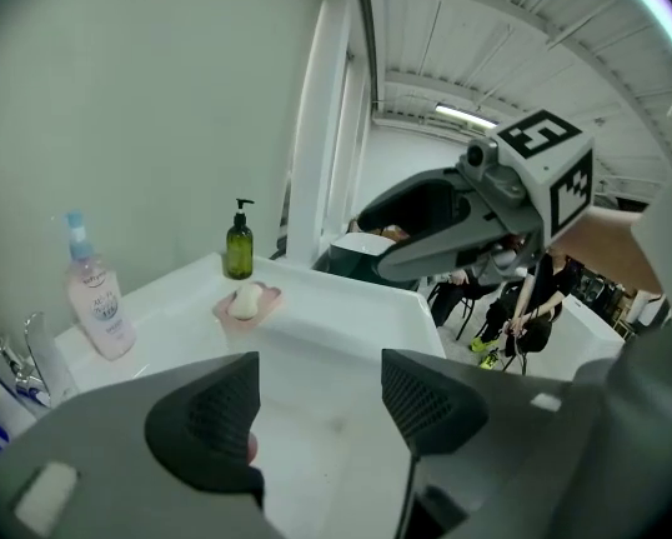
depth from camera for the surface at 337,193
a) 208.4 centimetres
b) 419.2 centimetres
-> a) 208.4 centimetres
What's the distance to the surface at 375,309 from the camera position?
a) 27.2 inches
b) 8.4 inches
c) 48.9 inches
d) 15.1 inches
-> d) 15.1 inches
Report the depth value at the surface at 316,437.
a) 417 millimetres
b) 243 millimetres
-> b) 243 millimetres
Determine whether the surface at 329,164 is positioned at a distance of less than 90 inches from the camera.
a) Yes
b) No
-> a) Yes
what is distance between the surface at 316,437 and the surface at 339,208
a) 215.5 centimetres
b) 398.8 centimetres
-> a) 215.5 centimetres
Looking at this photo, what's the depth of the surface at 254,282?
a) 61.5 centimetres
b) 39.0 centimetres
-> b) 39.0 centimetres
